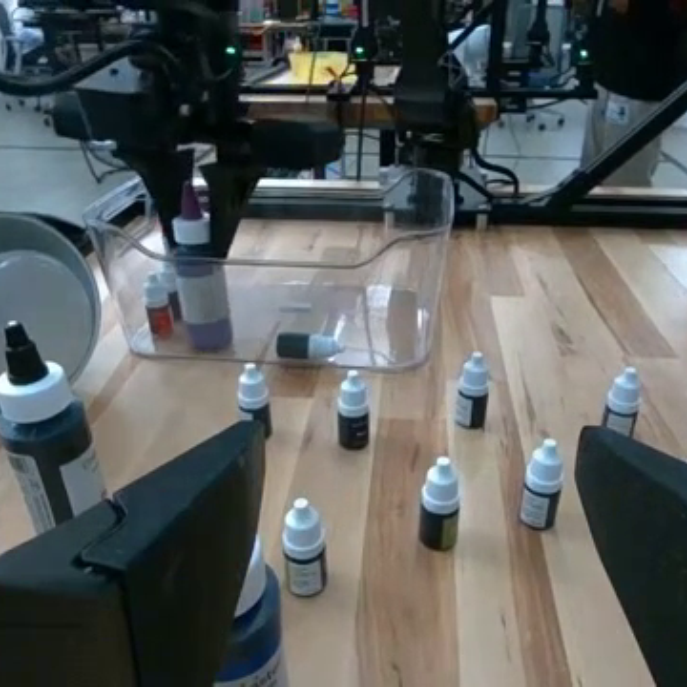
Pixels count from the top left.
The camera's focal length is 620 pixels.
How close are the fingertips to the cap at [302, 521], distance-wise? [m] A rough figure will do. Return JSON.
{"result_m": 0.17}

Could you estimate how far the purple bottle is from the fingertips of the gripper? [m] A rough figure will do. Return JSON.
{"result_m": 0.35}

